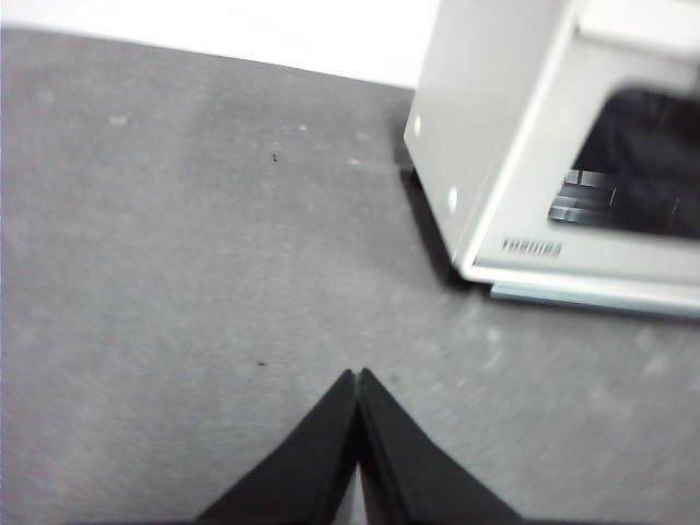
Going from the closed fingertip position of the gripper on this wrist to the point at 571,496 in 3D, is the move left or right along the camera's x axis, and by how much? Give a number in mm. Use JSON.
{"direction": "right", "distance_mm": 102}

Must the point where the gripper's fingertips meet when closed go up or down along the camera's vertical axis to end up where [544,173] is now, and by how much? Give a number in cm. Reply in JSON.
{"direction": "up", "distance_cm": 8.0}

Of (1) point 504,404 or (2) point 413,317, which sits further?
(2) point 413,317

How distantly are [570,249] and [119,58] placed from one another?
1.744ft

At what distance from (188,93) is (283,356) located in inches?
14.78

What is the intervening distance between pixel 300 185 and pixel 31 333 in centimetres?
23.4

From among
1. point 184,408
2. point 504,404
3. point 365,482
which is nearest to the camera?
point 365,482

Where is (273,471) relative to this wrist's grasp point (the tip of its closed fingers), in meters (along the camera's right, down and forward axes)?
(-0.014, 0.003, -0.045)

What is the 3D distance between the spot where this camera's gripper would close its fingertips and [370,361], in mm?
161

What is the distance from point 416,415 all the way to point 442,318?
3.26 inches

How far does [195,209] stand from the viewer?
0.364 meters

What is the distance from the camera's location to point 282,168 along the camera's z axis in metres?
0.443

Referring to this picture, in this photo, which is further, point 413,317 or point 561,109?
point 413,317

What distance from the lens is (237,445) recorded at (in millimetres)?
225

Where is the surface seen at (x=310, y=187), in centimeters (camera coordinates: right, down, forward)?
(-4.1, -6.5, 42.7)

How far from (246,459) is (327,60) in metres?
0.580

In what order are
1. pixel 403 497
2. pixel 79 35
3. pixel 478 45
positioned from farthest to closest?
pixel 79 35 → pixel 478 45 → pixel 403 497

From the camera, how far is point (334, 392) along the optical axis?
0.352 feet

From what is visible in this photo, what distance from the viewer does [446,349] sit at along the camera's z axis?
0.303m

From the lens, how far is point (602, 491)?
0.247m

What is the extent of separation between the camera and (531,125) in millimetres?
261

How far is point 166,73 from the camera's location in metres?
0.565

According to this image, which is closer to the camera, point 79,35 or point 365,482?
point 365,482

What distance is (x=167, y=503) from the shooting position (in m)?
0.198

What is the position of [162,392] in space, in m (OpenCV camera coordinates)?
(-0.093, 0.062, 0.238)

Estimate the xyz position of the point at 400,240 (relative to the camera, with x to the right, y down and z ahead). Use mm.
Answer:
(34, -18, 391)

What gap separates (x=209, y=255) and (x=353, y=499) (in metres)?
0.182
